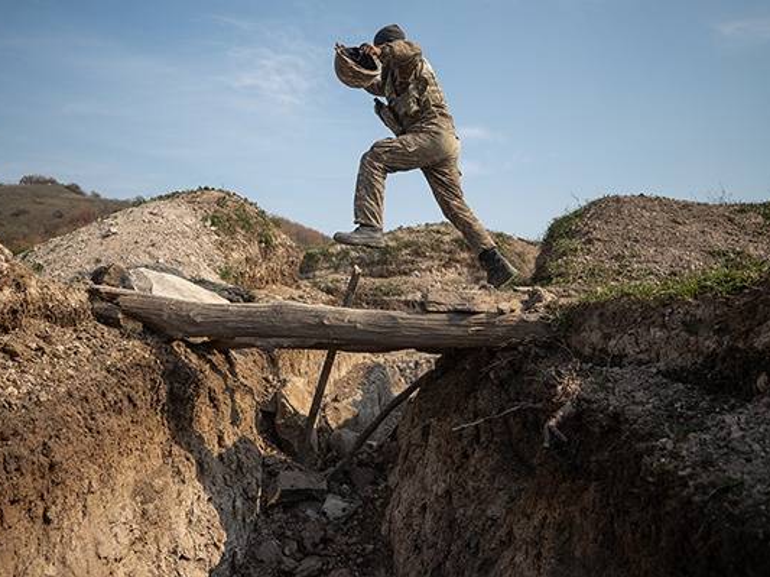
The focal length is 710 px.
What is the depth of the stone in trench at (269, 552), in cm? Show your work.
Endpoints: (253, 552), (281, 552)
Actual size ~ 23.1 cm
Size in the image = 281 - 253 = 28 px
Depth = focal length * actual size / size in the image = 710 * 23.1 / 28 = 585.8 cm
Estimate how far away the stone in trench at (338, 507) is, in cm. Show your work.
Endpoints: (324, 498), (353, 509)
Actual size ~ 27.9 cm
Size in the image = sqrt((353 - 324)**2 + (509 - 498)**2) = 31 px
Depth = focal length * actual size / size in the image = 710 * 27.9 / 31 = 639.0 cm
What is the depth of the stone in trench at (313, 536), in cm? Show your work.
Endpoints: (310, 520), (310, 552)
Actual size ~ 27.2 cm
Size in the image = 552 - 520 = 32 px
Depth = focal length * actual size / size in the image = 710 * 27.2 / 32 = 603.5 cm
